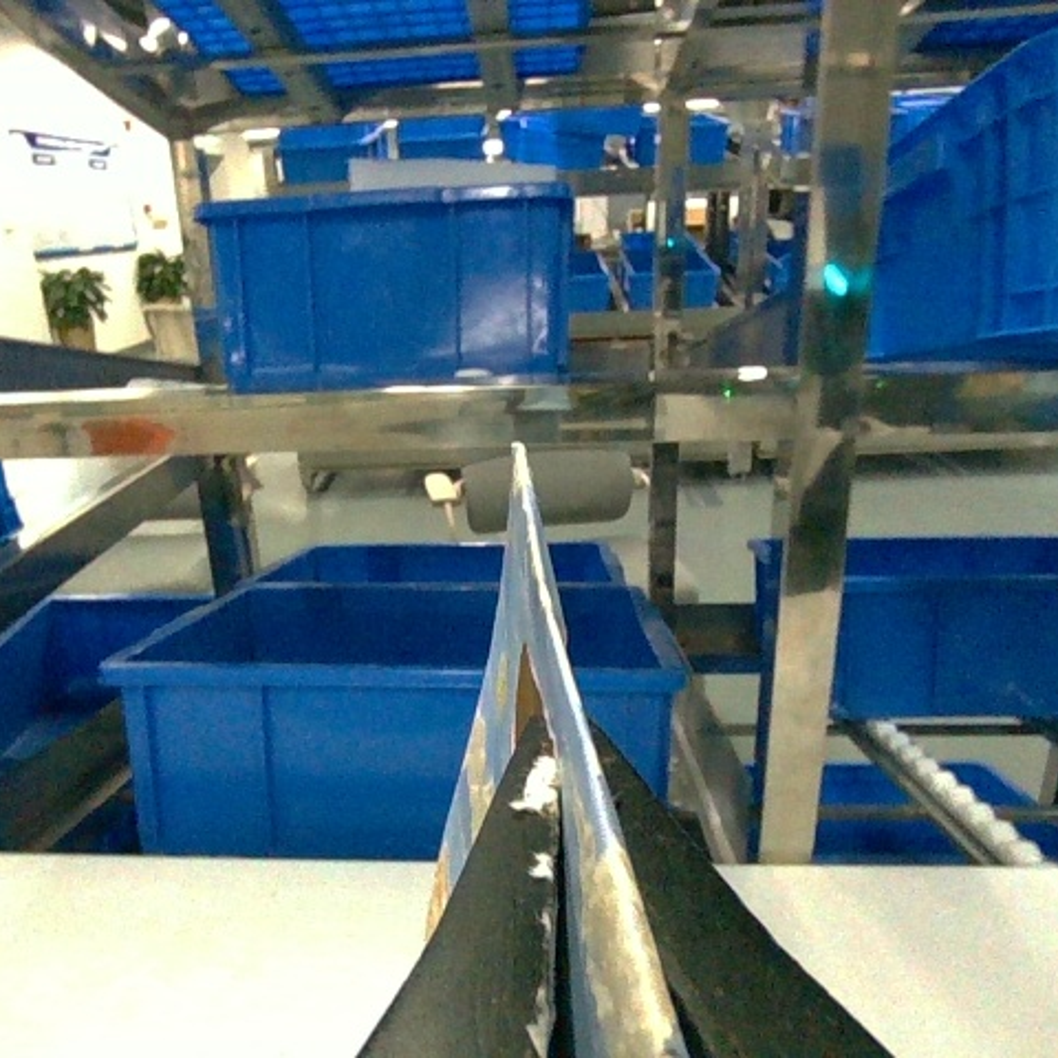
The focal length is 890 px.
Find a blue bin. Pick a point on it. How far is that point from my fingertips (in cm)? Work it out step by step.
Where the fingertips would meet: at (555, 745), depth ≈ 10.0 cm
Blue bin: at (371, 287), depth ≈ 80.9 cm
Forward = object depth - fingertip depth = 80.9 - 10.0 = 70.9 cm
Right of the fingertips ≈ -10.6 cm
Down from the fingertips ≈ -25.8 cm
Straight-line distance = sqrt(forward^2 + right^2 + down^2) = sqrt(70.9^2 + (-10.6)^2 + (-25.8)^2) = 76.2 cm
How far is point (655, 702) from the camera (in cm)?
68.0
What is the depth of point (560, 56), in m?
1.027
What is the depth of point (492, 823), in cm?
7.7
